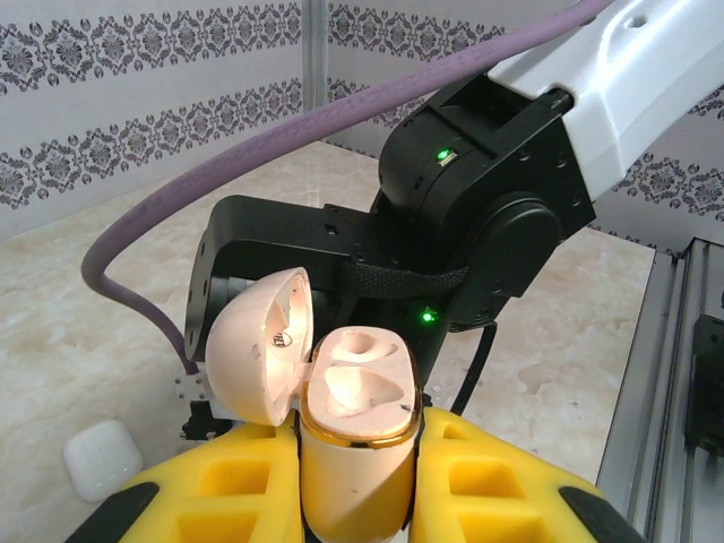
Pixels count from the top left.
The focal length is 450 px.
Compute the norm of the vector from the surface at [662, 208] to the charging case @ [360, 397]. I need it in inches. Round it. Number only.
30
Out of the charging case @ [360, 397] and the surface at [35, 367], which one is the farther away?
surface at [35, 367]
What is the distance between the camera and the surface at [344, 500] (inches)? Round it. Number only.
3
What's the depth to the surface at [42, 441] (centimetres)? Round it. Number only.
35
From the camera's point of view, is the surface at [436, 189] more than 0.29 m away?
no
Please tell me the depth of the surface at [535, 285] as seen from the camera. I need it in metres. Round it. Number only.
0.55
